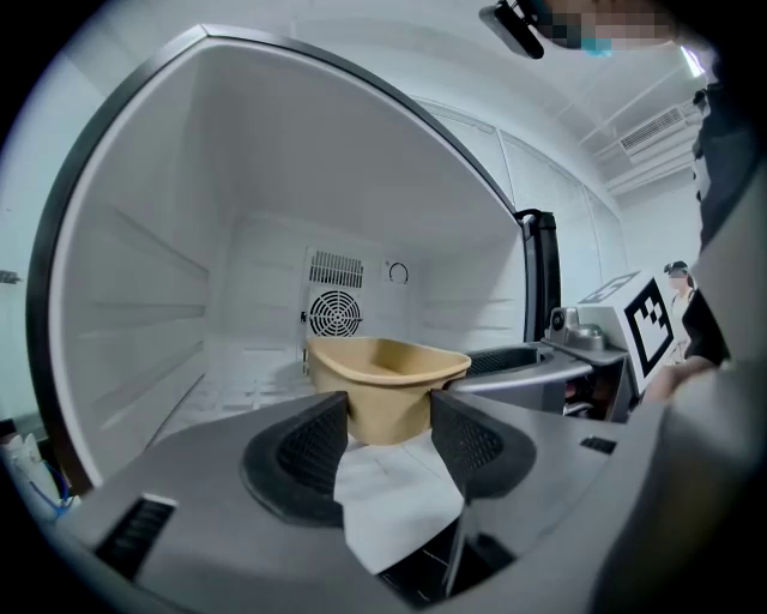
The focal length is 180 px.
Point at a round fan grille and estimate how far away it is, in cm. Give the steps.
Location: (333, 314)
Opposite edges: (309, 313), (360, 313)
Apparent size = 360 − 309 = 51 px
True size ≈ 8.0 cm
Distance = focal length × true size / apparent size = 180 × 8.0 / 51 = 28.2 cm
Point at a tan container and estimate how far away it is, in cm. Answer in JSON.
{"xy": [387, 378], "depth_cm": 8.8}
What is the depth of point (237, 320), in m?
0.197
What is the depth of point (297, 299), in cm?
24.6
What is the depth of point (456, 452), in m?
0.066
